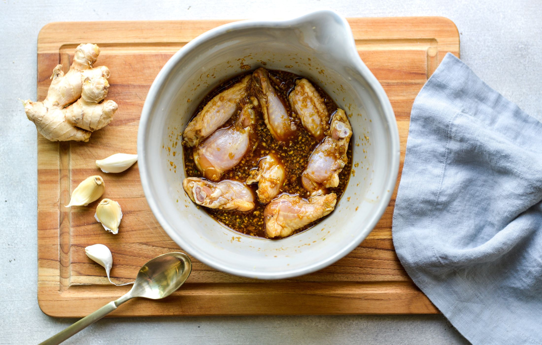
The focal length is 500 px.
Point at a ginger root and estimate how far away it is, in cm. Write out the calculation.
Location: (75, 100)
Opposite edges: (49, 139), (98, 47)
Apparent size = sqrt((98 - 49)**2 + (139 - 47)**2) = 104 px
True size ~ 9.8 cm
Depth = focal length * true size / apparent size = 500 * 9.8 / 104 = 47.1 cm
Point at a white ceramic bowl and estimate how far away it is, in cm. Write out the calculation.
Location: (298, 56)
Opposite edges: (213, 266), (328, 10)
Apparent size = sqrt((328 - 213)**2 + (266 - 10)**2) = 281 px
True size ~ 23.9 cm
Depth = focal length * true size / apparent size = 500 * 23.9 / 281 = 42.5 cm
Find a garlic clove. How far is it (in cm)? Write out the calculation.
Location: (102, 259)
Opposite edges: (91, 245), (123, 284)
Apparent size = sqrt((123 - 91)**2 + (284 - 245)**2) = 50 px
True size ~ 4.9 cm
Depth = focal length * true size / apparent size = 500 * 4.9 / 50 = 49.0 cm
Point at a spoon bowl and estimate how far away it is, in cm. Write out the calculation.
Location: (161, 276)
Opposite edges: (130, 295), (190, 259)
Apparent size = sqrt((190 - 130)**2 + (295 - 259)**2) = 70 px
True size ~ 6.6 cm
Depth = focal length * true size / apparent size = 500 * 6.6 / 70 = 47.1 cm
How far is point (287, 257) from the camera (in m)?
0.439
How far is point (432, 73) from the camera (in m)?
0.496
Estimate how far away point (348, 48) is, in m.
0.393
